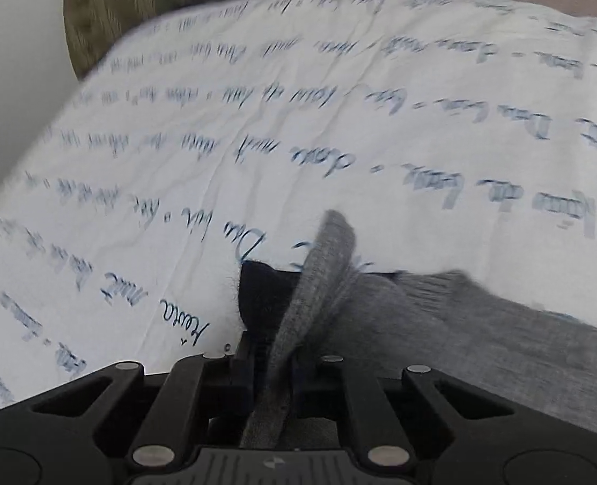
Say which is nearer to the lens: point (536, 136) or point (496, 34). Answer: It looks like point (536, 136) is nearer.
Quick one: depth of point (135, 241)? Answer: I'd say 0.273 meters.
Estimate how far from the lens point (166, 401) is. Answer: The camera is 0.071 meters from point (166, 401).
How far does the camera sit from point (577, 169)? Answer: That's 0.186 meters.
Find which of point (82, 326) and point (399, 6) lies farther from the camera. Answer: Probably point (399, 6).
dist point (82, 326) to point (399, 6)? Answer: roughly 0.374 meters
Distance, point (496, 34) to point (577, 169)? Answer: Approximately 0.142 meters.
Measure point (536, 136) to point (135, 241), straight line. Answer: Straight line: 0.279 meters.
